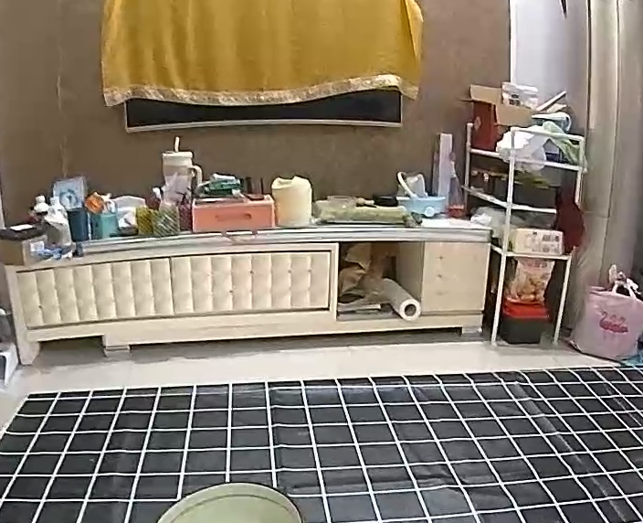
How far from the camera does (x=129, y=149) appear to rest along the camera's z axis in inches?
79.50

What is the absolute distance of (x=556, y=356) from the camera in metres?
1.959

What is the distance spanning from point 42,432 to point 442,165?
190.4cm

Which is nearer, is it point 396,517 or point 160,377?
point 396,517

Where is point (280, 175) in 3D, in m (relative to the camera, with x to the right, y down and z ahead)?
(-0.148, -0.334, 2.130)

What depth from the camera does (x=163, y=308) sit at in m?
1.832

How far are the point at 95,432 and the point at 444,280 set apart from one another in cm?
158.2

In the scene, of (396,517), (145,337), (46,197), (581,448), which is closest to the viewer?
(396,517)

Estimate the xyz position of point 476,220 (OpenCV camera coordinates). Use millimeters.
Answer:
(589, -175, 2096)

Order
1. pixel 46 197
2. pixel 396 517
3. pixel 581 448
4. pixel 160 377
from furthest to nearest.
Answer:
pixel 46 197 → pixel 160 377 → pixel 581 448 → pixel 396 517

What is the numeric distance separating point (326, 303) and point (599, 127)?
4.193ft

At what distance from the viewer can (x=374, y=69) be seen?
2035 millimetres

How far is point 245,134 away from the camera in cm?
206.9

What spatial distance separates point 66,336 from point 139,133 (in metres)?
0.806

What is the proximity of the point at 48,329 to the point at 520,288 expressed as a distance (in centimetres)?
170.6

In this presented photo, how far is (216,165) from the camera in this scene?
2079mm

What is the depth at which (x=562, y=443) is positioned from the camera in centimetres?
63.5

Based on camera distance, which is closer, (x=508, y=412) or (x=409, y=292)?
(x=508, y=412)

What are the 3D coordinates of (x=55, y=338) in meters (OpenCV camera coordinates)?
(-0.921, 0.235, 1.778)

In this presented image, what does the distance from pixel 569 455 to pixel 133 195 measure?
1837 millimetres

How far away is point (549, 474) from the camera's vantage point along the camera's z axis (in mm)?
572

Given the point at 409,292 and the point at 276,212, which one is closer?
the point at 276,212

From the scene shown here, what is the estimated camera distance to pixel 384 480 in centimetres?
55.7
